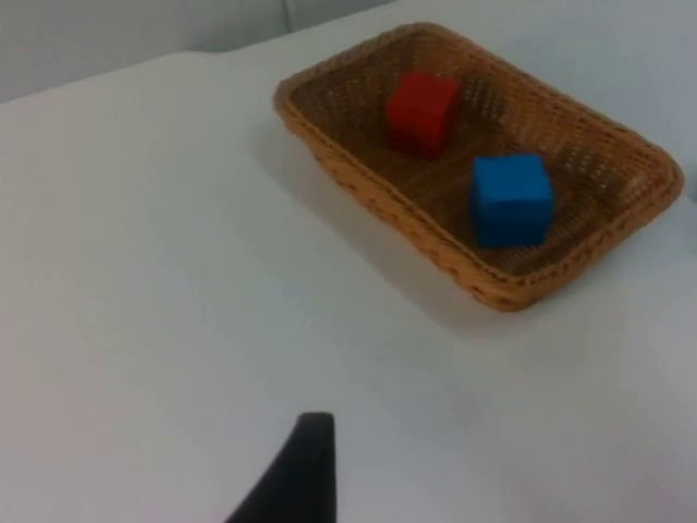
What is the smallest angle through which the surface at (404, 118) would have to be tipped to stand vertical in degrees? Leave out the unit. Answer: 1
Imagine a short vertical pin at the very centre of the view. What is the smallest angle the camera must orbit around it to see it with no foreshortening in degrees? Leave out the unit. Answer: 49
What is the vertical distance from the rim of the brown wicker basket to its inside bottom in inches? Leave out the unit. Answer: 2
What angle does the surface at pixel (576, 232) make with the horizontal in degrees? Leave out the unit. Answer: 3
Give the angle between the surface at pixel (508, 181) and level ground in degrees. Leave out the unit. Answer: 0
